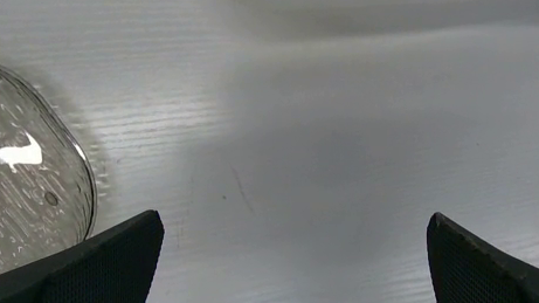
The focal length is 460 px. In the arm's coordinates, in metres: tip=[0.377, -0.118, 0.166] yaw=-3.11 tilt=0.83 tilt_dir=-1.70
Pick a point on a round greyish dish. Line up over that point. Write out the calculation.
Round greyish dish: at (14, 179)
Where the gripper would land: (261, 180)
Offset right in the image ≈ -0.149 m
Offset up in the image ≈ 0.001 m
Image right, in the arm's axes = (cos(yaw), sin(yaw)) = (cos(-3.11), sin(-3.11)) = (-1.000, -0.032)
Image up, in the arm's axes = (-sin(yaw), cos(yaw)) = (0.032, -1.000)
Move = offset right × image right + offset up × image up = -0.149 × (-1.000, -0.032) + 0.001 × (0.032, -1.000) = (0.149, 0.004) m
Goal = tip + move = (0.377, -0.118) + (0.149, 0.004) = (0.526, -0.114) m
Length of the move = √(0.149² + 0.004²) = 0.149 m
Lined up before moving (within 0.02 m)? 0.149 ≥ 0.02, so no
